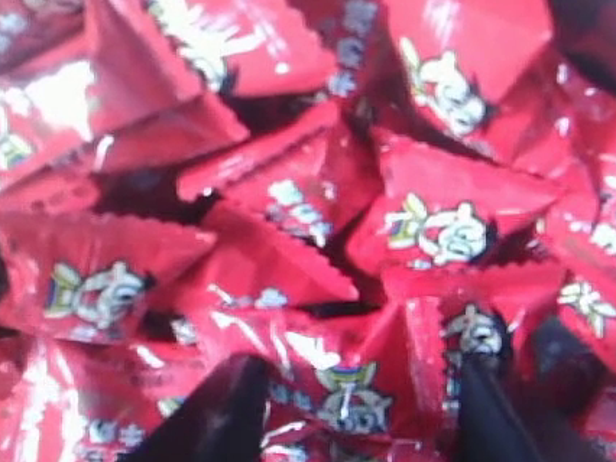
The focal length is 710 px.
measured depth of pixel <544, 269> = 0.11 metres
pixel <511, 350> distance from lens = 0.11 metres
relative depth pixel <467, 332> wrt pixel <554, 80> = 0.03 metres
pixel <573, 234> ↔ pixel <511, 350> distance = 0.02 metres
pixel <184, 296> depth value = 0.12 metres
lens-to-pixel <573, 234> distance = 0.10 metres
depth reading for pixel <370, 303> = 0.13 metres
